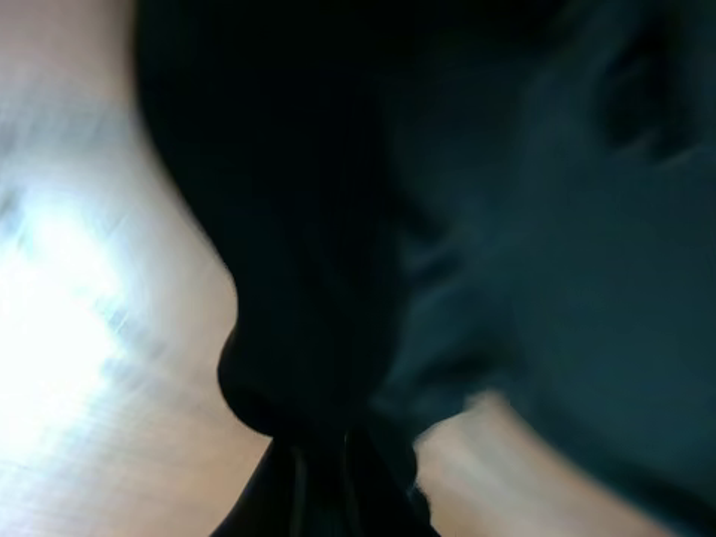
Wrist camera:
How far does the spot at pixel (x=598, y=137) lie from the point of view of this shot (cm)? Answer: 18.0 cm
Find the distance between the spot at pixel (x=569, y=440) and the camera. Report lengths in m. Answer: 0.238 m
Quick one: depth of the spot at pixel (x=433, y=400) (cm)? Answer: 19.9 cm
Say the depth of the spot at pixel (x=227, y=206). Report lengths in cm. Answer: 14.1 cm
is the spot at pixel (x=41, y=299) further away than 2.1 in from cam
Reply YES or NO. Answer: YES
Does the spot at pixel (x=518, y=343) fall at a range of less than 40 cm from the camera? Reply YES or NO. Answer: YES
